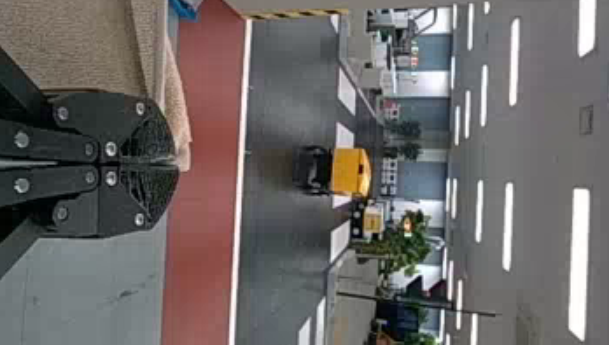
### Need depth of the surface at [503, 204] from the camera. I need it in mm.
5929 mm

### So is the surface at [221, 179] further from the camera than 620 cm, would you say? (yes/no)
no

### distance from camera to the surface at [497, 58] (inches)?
268.5 in

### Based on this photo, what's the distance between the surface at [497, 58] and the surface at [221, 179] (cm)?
623.4 cm

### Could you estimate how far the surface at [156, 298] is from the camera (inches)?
78.4 in

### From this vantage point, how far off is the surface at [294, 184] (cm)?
430.9 cm

